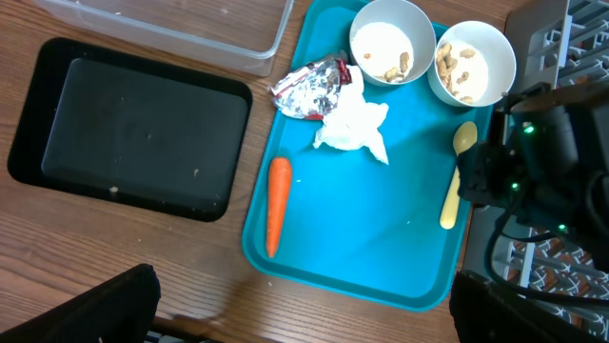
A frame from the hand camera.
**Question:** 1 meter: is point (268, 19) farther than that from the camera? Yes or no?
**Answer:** no

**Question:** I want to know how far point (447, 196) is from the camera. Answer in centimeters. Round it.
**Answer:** 45 centimeters.

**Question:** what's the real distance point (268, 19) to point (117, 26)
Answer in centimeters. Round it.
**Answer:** Around 19 centimeters.

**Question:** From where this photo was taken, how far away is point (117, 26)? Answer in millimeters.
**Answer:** 366 millimeters, roughly.

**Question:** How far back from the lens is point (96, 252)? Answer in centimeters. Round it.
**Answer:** 41 centimeters, roughly.

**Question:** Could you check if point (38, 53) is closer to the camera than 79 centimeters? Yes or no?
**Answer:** yes

